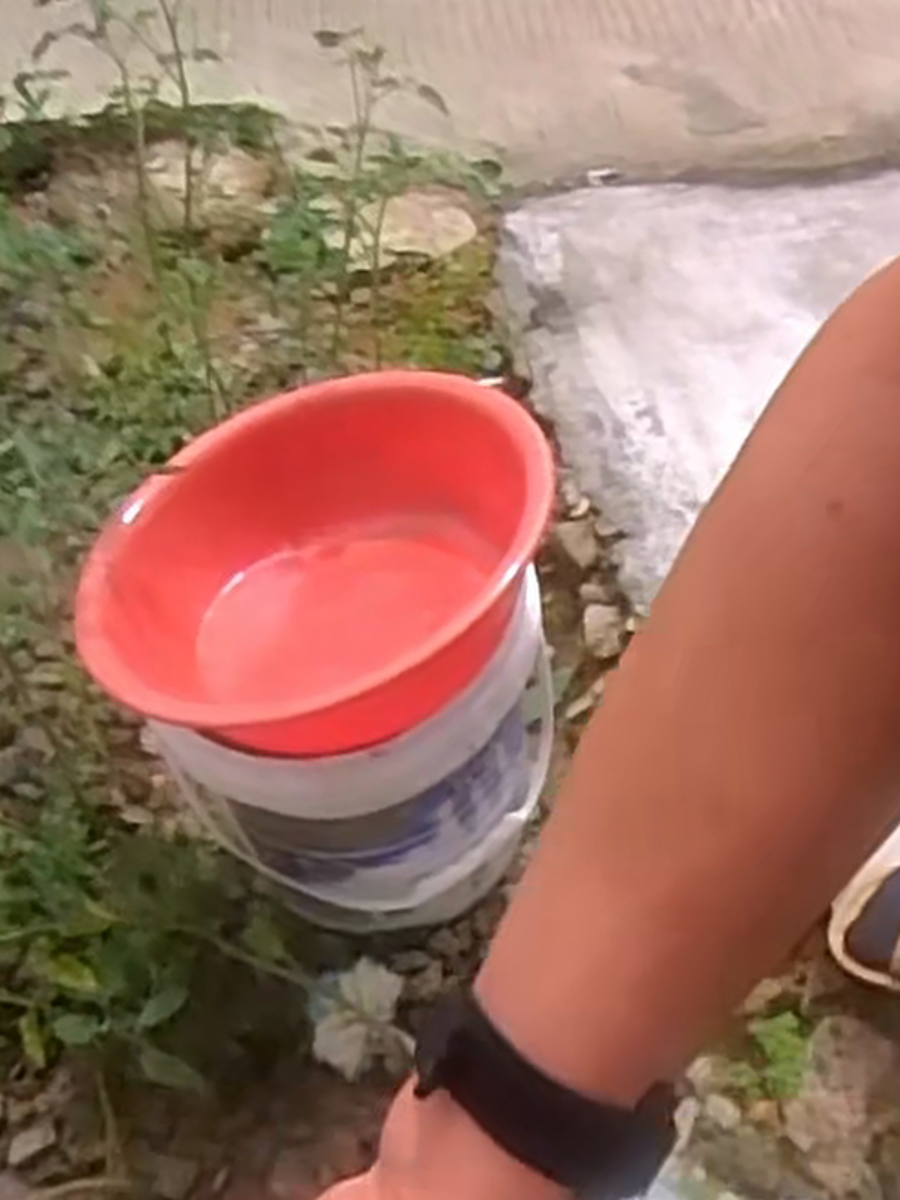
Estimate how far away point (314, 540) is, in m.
0.867
